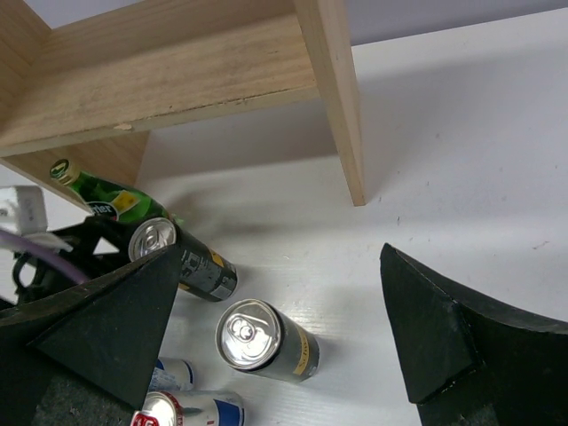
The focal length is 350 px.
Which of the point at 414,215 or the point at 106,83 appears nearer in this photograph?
the point at 106,83

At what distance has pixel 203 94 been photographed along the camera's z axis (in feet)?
1.016

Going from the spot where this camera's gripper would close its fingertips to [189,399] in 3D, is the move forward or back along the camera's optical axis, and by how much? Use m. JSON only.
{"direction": "forward", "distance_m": 0.154}

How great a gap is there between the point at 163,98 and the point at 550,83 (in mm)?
480

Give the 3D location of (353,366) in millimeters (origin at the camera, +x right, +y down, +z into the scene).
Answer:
(67, 168, 373)

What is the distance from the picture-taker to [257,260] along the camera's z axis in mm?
463

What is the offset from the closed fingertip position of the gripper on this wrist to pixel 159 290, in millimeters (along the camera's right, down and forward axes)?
(-43, 11, -22)

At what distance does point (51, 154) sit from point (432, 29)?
0.591 m

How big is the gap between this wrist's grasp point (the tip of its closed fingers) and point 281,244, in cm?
31.5

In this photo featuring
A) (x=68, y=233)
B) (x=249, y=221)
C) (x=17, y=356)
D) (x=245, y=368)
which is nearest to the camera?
(x=17, y=356)

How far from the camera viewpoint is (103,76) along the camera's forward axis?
37.3 centimetres

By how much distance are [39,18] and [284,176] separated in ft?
1.248

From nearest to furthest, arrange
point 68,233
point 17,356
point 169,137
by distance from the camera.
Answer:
point 17,356 → point 68,233 → point 169,137

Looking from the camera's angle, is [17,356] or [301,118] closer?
[17,356]

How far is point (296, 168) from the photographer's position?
509 mm

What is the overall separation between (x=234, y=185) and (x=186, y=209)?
84 mm

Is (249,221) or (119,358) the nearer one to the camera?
(119,358)

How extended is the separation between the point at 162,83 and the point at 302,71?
0.466 ft

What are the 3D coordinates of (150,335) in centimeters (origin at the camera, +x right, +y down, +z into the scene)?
(-4.9, 4.3, 12.0)

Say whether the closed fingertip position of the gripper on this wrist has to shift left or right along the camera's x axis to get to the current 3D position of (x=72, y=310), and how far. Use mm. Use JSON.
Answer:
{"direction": "left", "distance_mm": 46}

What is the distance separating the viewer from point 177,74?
1.099ft

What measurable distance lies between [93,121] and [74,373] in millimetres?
326

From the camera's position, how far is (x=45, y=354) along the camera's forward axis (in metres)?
0.071

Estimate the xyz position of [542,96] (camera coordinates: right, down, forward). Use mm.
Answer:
(326, -149, 447)

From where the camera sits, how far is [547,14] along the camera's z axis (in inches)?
19.74

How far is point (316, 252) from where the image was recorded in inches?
17.46

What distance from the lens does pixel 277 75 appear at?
0.957ft
